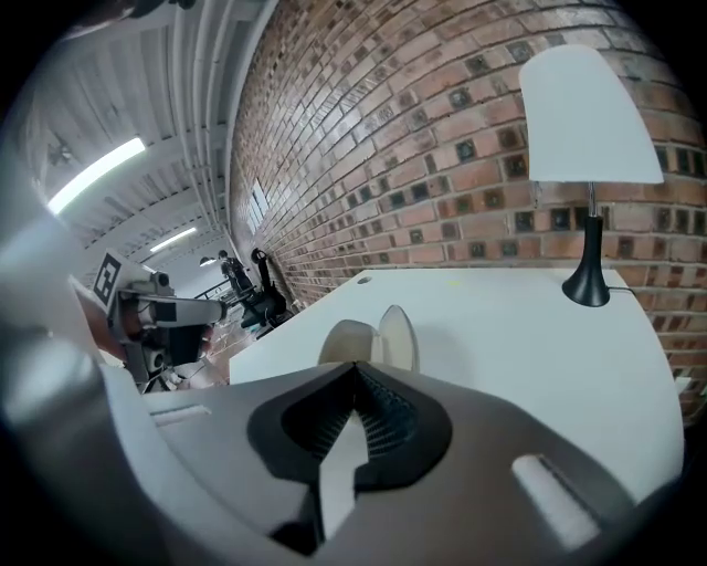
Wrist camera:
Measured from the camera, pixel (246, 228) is 213 centimeters away.
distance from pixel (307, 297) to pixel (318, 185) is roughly 104 centimeters
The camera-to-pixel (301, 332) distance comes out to 42 centimeters.
